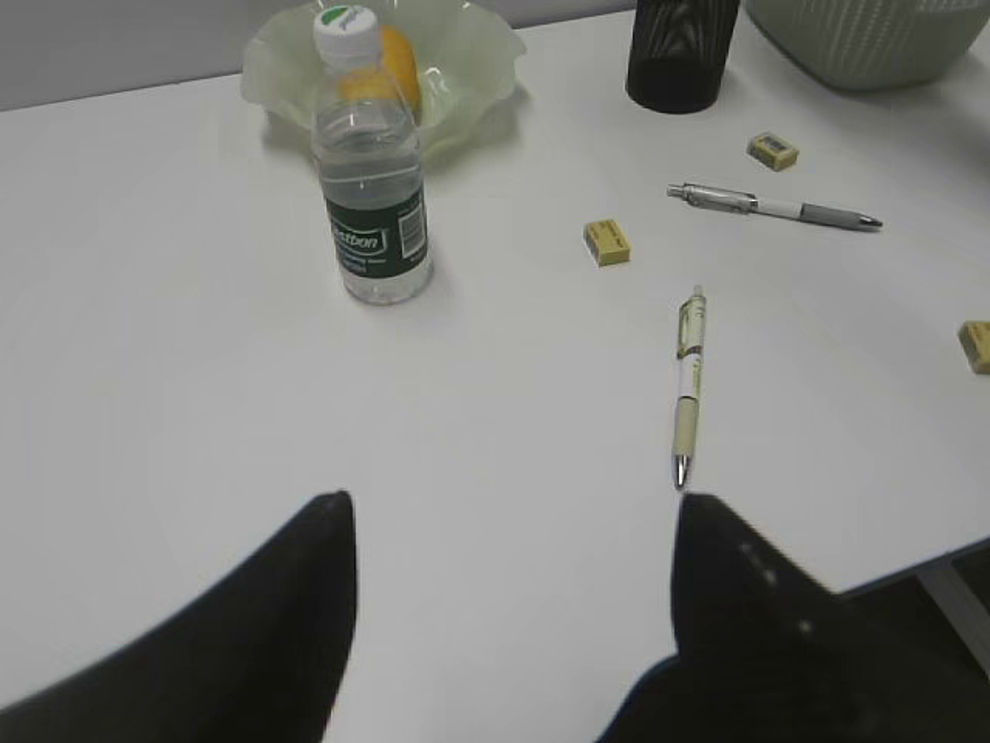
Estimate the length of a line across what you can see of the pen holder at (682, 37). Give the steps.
Actual size: about 7.2 cm
Edge pixels: (632, 46), (724, 60)
Apparent size = sqrt((724 - 632)^2 + (60 - 46)^2) = 93 px
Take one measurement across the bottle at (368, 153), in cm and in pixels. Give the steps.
Actual size: about 5.6 cm
Edge pixels: (317, 165), (419, 142)
Apparent size = sqrt((419 - 317)^2 + (165 - 142)^2) = 105 px
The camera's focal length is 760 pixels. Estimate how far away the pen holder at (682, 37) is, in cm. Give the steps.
Depth = focal length * actual size / apparent size = 760 * 7.2 / 93 = 58.8 cm
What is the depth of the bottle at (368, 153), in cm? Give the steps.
Depth = focal length * actual size / apparent size = 760 * 5.6 / 105 = 40.5 cm
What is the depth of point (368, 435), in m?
0.41
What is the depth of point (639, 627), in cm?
34.4
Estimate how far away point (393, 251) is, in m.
0.45
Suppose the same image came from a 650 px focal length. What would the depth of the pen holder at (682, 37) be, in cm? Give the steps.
Depth = focal length * actual size / apparent size = 650 * 7.2 / 93 = 50.3 cm
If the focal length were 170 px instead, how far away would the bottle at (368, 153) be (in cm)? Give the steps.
Depth = focal length * actual size / apparent size = 170 * 5.6 / 105 = 9.1 cm
